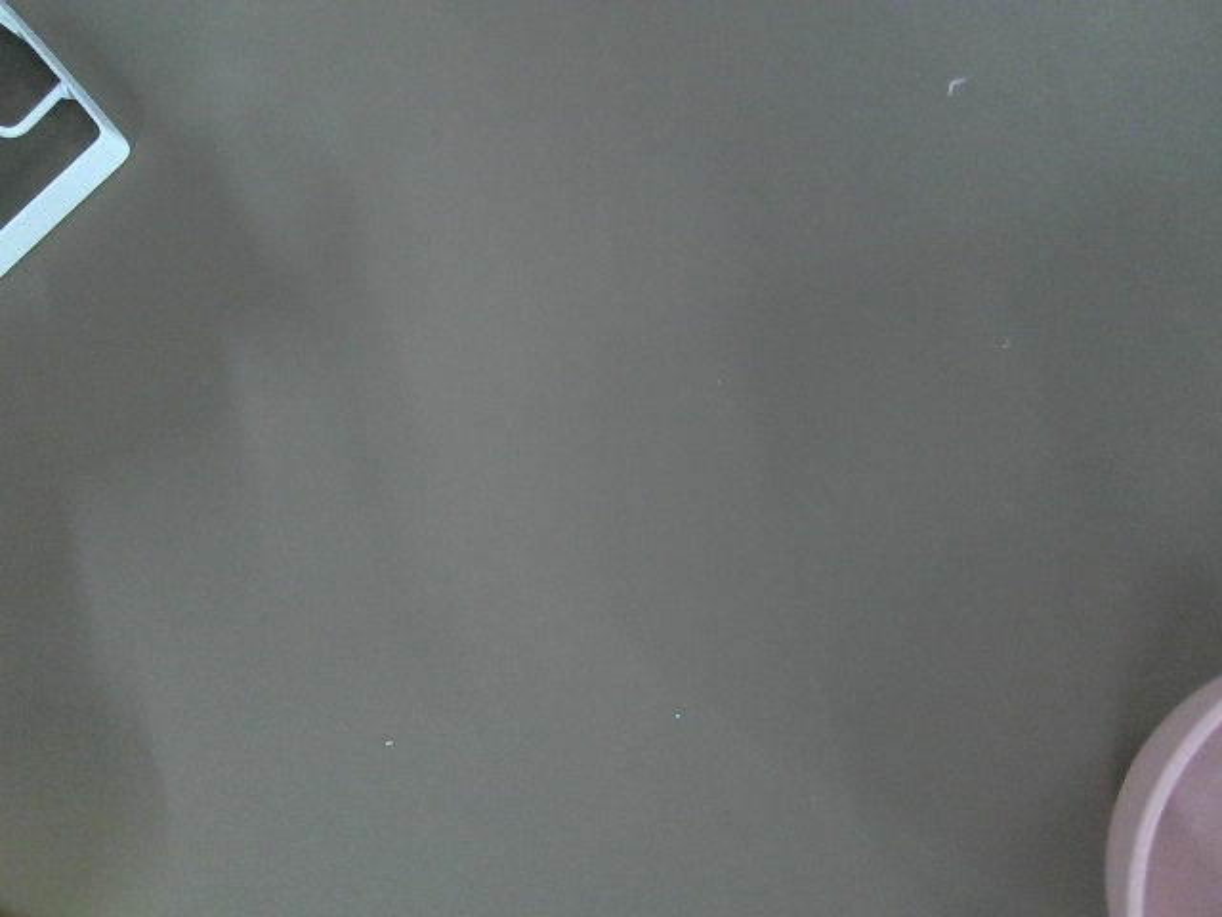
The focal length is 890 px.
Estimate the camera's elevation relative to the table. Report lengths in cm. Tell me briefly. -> The camera is at 27.3 centimetres.
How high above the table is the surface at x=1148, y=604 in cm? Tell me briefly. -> Its height is 0.0 centimetres.
